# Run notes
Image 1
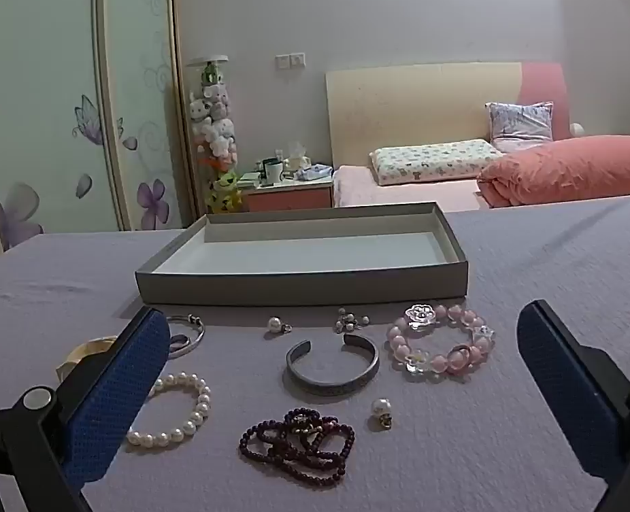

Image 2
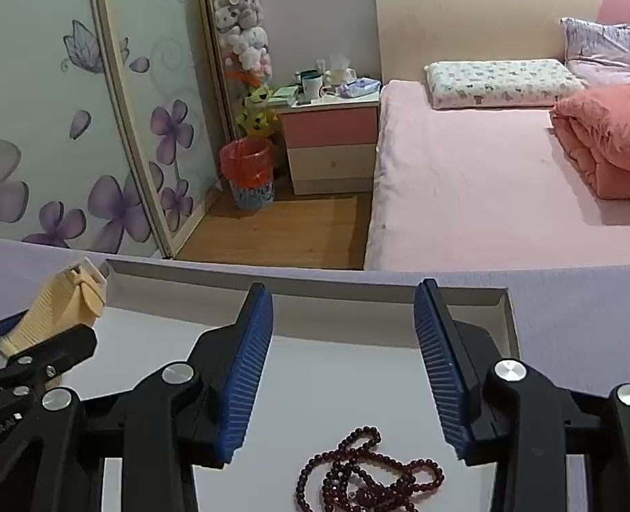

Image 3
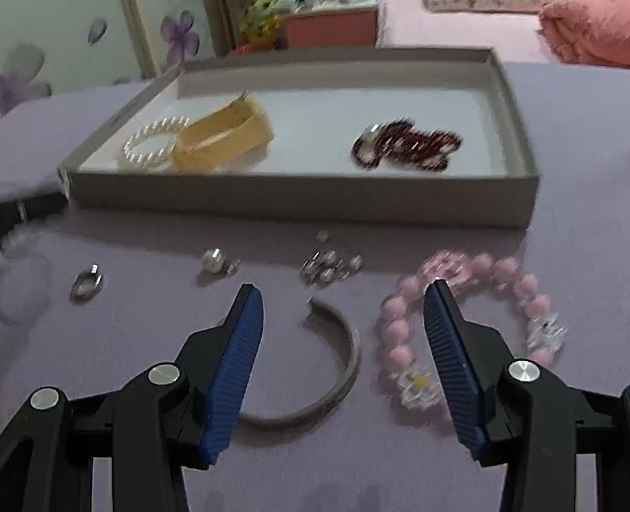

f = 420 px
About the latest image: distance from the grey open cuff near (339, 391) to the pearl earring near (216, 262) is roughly 9.8 centimeters
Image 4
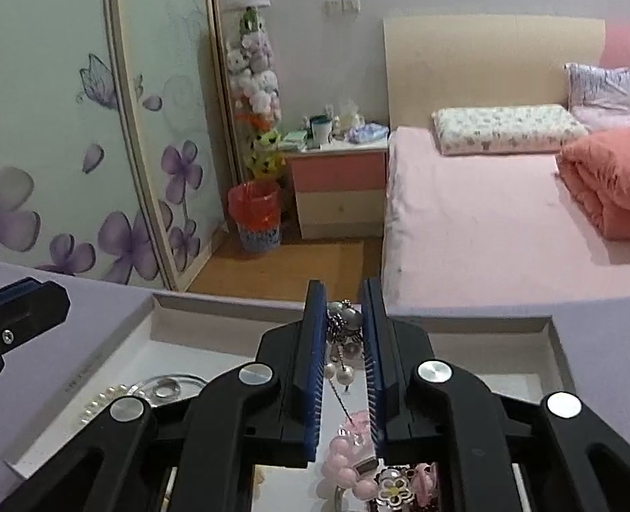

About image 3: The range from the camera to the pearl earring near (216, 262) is 22.0 centimeters.
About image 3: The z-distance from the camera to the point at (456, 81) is 33.7 centimeters.
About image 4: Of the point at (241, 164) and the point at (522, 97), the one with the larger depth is the point at (241, 164).
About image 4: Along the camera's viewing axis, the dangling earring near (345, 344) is 12.7 centimeters out.
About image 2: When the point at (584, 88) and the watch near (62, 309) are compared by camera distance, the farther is the point at (584, 88).
